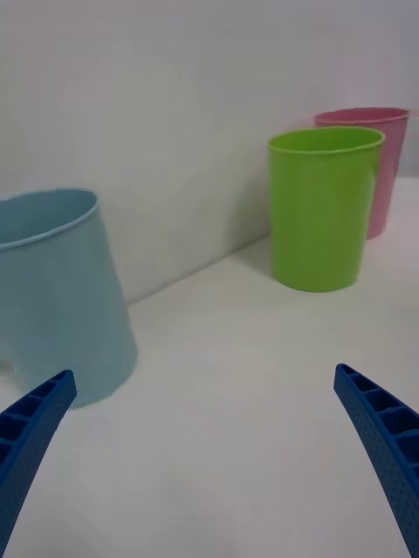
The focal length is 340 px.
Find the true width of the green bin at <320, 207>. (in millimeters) Around 148 millimeters
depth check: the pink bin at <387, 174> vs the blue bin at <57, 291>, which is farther The pink bin
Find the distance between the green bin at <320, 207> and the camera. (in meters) Around 0.481 meters
